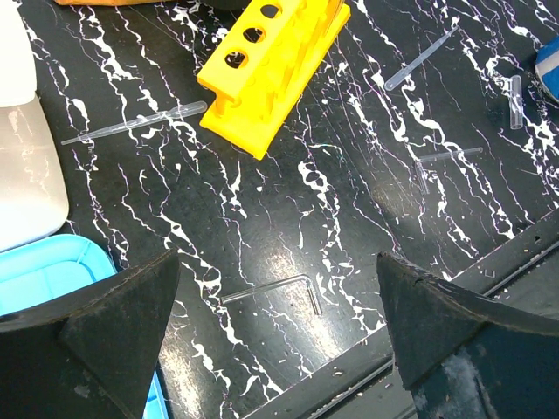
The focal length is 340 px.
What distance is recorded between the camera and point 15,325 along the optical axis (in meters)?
0.065

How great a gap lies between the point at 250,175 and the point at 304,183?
6.2 centimetres

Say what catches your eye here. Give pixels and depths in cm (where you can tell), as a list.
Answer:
- small tube (515, 99): 45.7 cm
- rack (271, 70)
- thin bent tube (447, 155): 42.2 cm
- clear pipette (131, 124)
- bent glass tube (279, 284)

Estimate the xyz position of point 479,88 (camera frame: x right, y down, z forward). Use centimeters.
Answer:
(26.5, -16.6, 45.1)

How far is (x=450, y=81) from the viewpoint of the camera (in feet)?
1.462

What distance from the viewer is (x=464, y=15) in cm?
47.2

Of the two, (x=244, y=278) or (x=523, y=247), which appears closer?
(x=244, y=278)

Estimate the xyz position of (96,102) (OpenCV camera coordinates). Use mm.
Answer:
(-199, -119, 365)

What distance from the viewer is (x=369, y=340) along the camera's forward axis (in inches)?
14.45

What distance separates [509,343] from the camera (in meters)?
0.063

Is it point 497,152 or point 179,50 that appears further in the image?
point 497,152

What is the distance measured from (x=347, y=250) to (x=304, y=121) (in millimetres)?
158

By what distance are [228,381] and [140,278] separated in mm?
268

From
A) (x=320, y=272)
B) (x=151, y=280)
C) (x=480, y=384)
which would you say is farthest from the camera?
(x=320, y=272)

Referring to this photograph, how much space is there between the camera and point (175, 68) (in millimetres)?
388

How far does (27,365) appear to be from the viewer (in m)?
0.061

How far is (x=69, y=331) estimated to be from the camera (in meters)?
0.072

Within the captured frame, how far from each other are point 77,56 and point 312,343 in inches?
15.85
